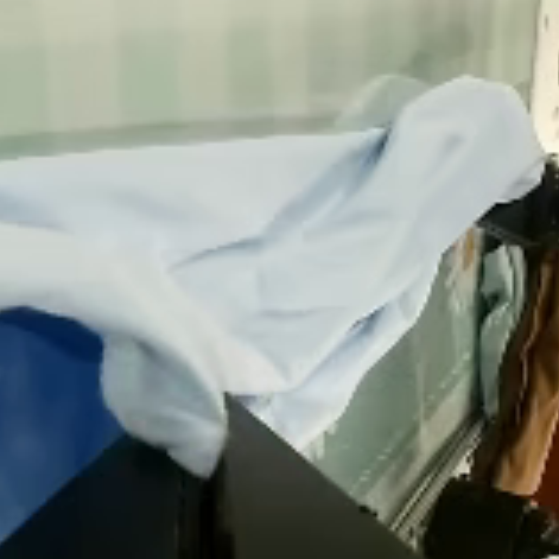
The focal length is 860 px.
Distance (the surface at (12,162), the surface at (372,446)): 396 mm
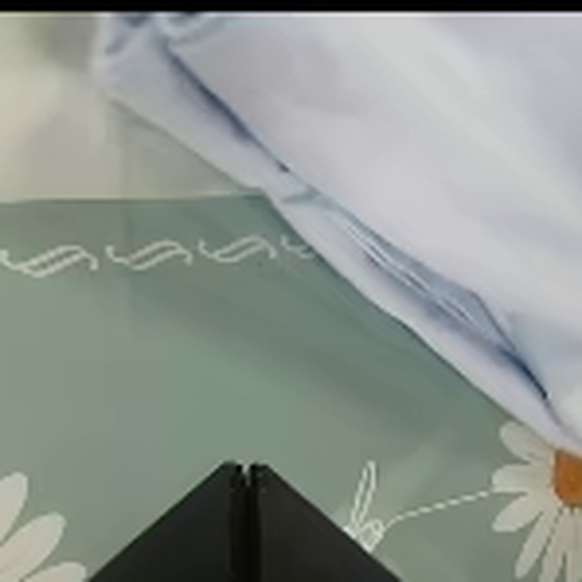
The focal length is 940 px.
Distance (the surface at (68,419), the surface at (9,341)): 32 mm
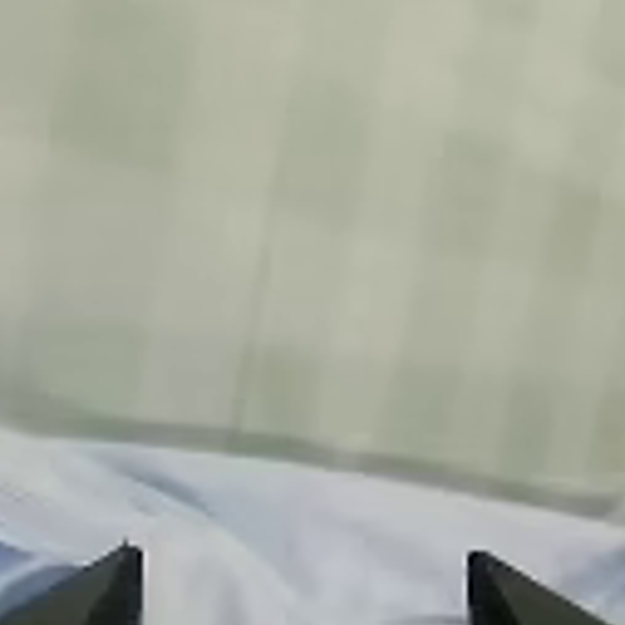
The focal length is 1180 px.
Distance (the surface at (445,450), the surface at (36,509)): 181 mm
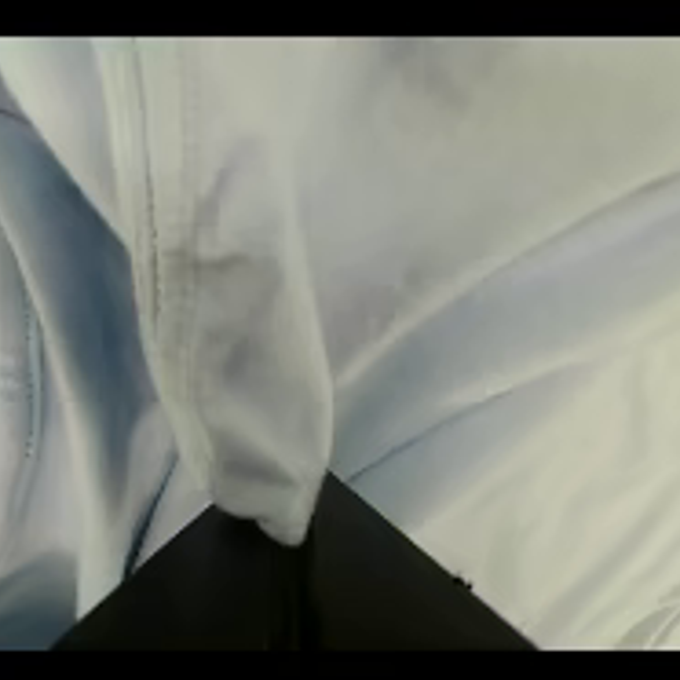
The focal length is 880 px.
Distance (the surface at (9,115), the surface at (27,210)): 15 mm
